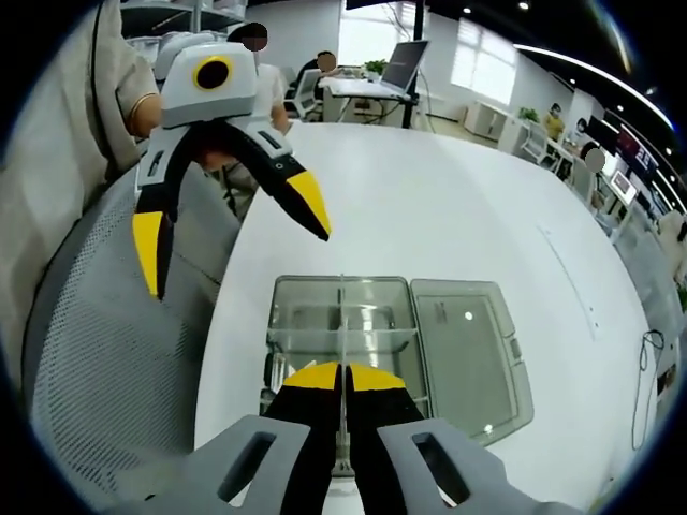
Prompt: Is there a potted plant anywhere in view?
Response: Yes, in the background.

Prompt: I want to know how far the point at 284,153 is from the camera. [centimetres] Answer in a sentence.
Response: It's 14.8 cm away.

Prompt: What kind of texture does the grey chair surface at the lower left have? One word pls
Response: Mesh

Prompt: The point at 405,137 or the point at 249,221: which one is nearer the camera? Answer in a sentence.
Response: The point at 249,221 sits closer.

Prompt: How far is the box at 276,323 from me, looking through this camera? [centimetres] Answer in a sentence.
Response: I'd estimate 17.3 cm.

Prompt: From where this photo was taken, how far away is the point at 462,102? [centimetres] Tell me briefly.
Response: About 339.5 cm.

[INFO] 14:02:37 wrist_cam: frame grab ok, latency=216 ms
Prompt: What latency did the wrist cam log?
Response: 216 ms

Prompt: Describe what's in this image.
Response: A fisheye view of an office shows two grey, black and yellow grippers around a white table, with an open clear divided container on it and people and desks in the background.

